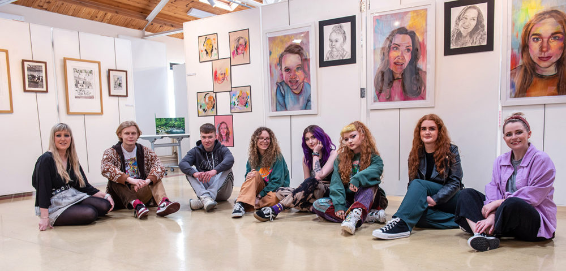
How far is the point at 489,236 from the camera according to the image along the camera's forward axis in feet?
7.60

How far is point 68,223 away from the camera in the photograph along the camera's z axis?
319cm

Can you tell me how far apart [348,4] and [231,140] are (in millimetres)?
2513

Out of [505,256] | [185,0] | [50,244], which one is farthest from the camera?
[185,0]

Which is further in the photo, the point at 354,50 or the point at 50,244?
the point at 354,50

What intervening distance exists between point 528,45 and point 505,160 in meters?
1.57

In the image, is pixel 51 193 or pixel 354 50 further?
pixel 354 50

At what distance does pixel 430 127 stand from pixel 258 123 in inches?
99.6

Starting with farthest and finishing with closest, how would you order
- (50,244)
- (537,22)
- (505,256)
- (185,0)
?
(185,0)
(537,22)
(50,244)
(505,256)

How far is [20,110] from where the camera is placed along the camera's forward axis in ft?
16.3

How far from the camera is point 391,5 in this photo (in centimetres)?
386

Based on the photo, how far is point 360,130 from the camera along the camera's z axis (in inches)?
126

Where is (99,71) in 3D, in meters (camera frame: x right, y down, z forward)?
(-3.27, -1.15, 5.91)

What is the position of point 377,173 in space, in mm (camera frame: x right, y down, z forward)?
(841, 338, 2951)

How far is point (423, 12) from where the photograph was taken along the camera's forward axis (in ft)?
12.1

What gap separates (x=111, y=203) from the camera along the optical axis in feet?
11.3

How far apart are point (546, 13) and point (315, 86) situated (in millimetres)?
2484

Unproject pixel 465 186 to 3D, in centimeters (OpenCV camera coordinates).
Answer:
(203, 57, 369)

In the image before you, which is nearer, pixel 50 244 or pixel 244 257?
pixel 244 257

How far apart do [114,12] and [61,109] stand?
138 inches

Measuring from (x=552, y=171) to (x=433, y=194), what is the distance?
0.81m

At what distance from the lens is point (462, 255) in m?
2.21

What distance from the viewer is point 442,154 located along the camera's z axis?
9.37 feet
